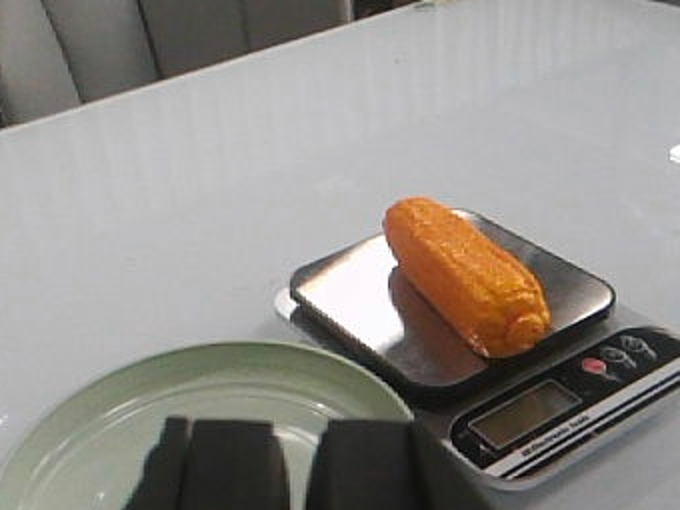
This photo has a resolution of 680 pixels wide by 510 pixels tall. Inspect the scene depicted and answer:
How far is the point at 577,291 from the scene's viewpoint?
0.54 metres

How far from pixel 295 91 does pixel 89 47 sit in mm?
404

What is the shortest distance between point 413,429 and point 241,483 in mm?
23

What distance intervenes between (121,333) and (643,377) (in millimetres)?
301

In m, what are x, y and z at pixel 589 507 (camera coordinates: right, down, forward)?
(0.112, 0.114, 0.450)

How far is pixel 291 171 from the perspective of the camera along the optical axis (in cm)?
77.3

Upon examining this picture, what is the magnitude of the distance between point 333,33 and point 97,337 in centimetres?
56.4

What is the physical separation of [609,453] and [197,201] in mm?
377

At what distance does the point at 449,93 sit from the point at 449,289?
42.6 cm

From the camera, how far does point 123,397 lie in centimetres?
50.8

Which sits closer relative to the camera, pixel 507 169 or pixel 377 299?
pixel 377 299

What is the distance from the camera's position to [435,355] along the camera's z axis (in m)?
0.49

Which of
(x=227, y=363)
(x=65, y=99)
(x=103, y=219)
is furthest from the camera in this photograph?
(x=65, y=99)

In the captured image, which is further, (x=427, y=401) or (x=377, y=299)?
(x=377, y=299)

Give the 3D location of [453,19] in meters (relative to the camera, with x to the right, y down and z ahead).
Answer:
(0.121, -0.253, 1.061)

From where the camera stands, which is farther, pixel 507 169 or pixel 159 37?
pixel 159 37

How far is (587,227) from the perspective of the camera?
0.66 meters

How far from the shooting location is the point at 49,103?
113.7 cm

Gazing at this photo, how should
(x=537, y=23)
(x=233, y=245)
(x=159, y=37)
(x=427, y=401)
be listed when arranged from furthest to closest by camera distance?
(x=159, y=37) > (x=537, y=23) > (x=233, y=245) > (x=427, y=401)

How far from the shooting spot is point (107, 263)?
0.67m

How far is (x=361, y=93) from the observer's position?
902 millimetres

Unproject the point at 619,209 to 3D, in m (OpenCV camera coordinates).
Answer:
(0.190, -0.031, 0.681)

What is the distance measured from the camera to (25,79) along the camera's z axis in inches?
43.54
